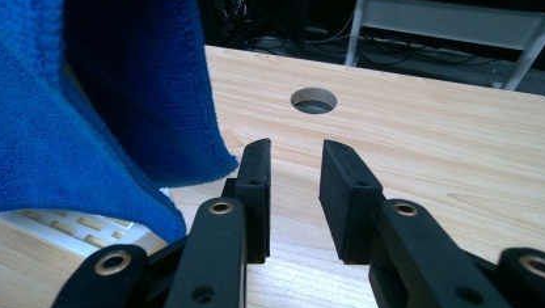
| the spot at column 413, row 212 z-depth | 6.8 centimetres |
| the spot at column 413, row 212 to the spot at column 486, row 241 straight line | 17.0 centimetres |
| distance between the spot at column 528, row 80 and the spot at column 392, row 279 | 202.5 centimetres |
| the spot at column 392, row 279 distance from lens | 6.7 centimetres |
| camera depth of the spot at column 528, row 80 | 151.7 centimetres |
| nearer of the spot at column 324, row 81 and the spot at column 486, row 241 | The spot at column 486, row 241 |
